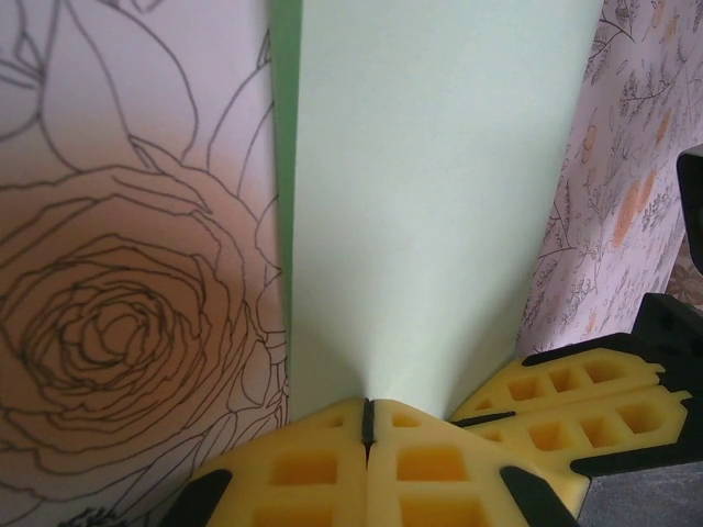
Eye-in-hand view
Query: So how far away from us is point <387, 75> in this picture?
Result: Around 0.067 m.
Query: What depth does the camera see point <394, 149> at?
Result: Around 0.074 m.
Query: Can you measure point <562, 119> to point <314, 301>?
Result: Around 0.097 m.
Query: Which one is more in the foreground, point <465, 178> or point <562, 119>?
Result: Point <465, 178>.
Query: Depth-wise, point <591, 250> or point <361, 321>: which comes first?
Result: Point <361, 321>.
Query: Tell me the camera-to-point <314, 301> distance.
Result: Around 0.072 m.
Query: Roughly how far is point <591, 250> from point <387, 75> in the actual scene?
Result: Around 0.176 m.
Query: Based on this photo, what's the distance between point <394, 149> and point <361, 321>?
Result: Around 0.033 m.
